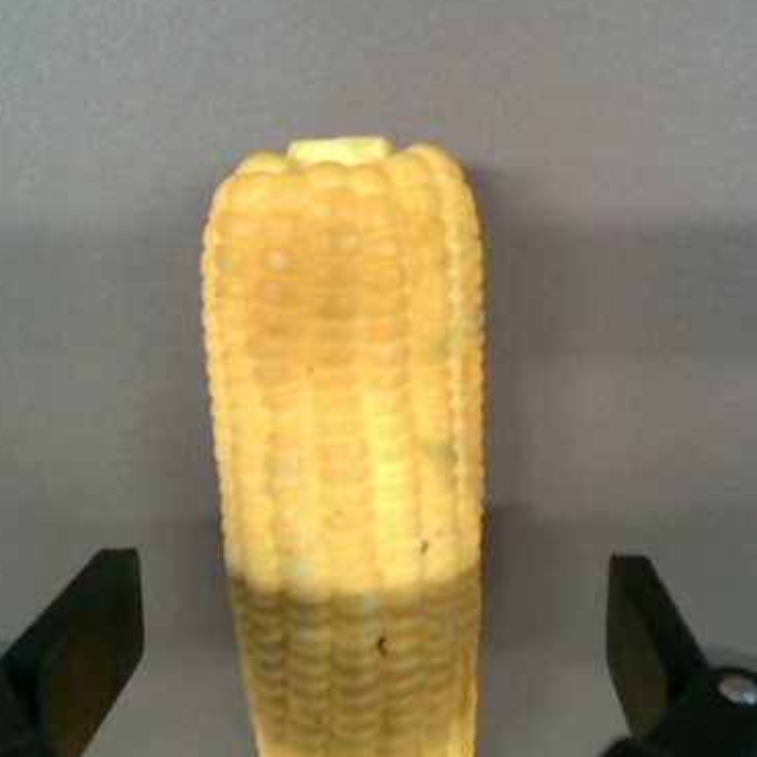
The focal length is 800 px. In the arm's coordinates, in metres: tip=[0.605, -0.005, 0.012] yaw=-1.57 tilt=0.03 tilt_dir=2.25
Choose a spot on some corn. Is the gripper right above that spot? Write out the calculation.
Corn: at (343, 255)
Going straight down, the gripper lands at: (381, 573)
Error right in the picture ≈ -0.002 m
Error up in the picture ≈ 0.069 m
Picture right, in the arm's axes = (cos(yaw), sin(yaw)) = (cos(-1.57), sin(-1.57)) = (0.001, -1.000)
Picture up, in the arm's axes = (-sin(yaw), cos(yaw)) = (1.000, 0.001)
Move = error right · picture right + error up · picture up = -0.002 · (0.001, -1.000) + 0.069 · (1.000, 0.001) = (0.069, 0.002) m
New position = tip + move = (0.605, -0.005) + (0.069, 0.002) = (0.674, -0.003) m
Distance to move = √(0.069² + 0.002²) = 0.069 m
Lined up (within 0.02 m)? 0.069 ≥ 0.02, so no
